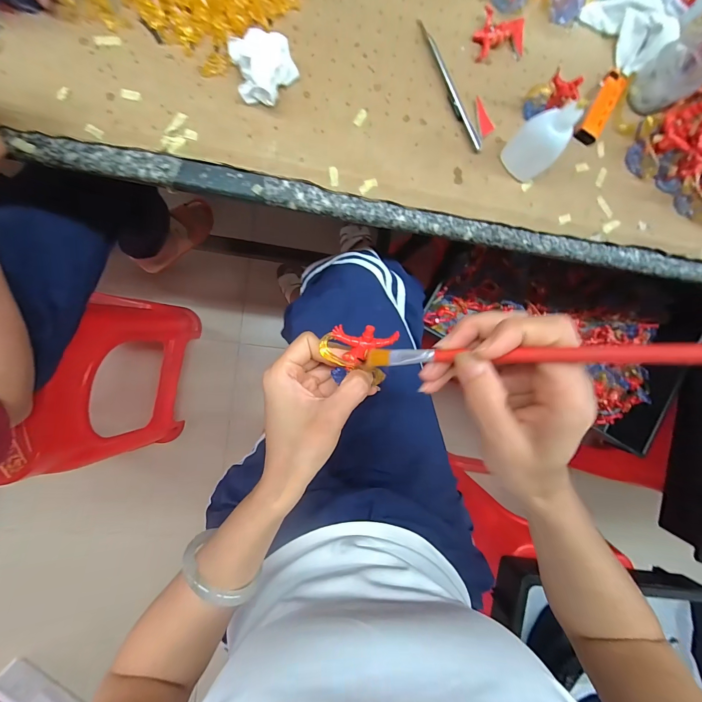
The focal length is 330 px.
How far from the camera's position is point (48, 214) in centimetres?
43.6

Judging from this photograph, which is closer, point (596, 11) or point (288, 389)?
point (288, 389)

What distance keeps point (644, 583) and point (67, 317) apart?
1166mm

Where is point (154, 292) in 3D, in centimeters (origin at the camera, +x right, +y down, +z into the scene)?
(-68.9, -20.5, 115.5)

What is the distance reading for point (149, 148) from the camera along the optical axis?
30.8 cm

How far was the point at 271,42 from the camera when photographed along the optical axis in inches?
11.34

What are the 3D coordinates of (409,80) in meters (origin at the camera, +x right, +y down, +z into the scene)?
(0.059, -0.276, 0.337)

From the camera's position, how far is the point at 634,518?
122.5cm

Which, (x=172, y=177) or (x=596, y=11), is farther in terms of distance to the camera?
(x=596, y=11)

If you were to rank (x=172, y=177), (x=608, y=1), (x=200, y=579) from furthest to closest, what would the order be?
(x=608, y=1) > (x=172, y=177) > (x=200, y=579)

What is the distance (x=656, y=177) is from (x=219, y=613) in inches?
24.74

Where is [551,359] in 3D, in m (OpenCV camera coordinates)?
(0.097, 0.004, 0.161)

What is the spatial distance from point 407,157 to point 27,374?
473 millimetres

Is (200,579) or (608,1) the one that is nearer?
(200,579)

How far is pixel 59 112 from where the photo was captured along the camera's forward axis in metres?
0.294

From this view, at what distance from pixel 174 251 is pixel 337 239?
1.410ft

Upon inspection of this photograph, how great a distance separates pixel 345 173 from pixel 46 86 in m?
0.273

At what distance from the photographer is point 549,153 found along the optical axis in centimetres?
30.6

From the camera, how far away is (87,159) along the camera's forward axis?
0.305 meters

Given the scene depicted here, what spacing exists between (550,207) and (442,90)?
16.7cm

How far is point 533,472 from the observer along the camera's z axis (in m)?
0.185

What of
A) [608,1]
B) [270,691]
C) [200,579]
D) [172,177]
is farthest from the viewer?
[608,1]

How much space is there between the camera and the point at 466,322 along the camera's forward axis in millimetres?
184
